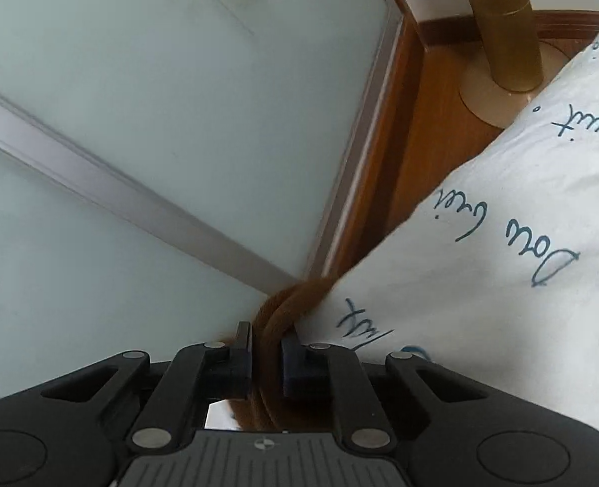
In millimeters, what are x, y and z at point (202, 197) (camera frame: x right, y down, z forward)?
(-122, -58, 460)

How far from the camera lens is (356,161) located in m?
0.740

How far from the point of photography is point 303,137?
617 mm

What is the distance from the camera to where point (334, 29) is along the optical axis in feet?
2.197

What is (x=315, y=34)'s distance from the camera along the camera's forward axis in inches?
24.64

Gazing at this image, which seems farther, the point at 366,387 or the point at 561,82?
the point at 561,82

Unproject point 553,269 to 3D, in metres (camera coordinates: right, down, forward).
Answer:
(0.106, 0.011, 0.128)

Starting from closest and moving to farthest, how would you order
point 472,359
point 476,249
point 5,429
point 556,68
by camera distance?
point 5,429, point 472,359, point 476,249, point 556,68

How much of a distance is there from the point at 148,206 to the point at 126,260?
0.075 m

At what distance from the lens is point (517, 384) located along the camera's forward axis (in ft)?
0.387

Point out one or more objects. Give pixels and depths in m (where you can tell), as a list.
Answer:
- wooden floor [432, 147]: 0.828 m
- brown cloth [282, 307]

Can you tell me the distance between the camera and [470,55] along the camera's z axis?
2.843ft

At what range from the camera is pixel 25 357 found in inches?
12.56

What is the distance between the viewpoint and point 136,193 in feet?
1.245

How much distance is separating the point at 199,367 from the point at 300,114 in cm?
57.8

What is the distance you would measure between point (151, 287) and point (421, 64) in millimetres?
943

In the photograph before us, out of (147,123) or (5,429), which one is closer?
(5,429)

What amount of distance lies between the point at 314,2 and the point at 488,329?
0.694m
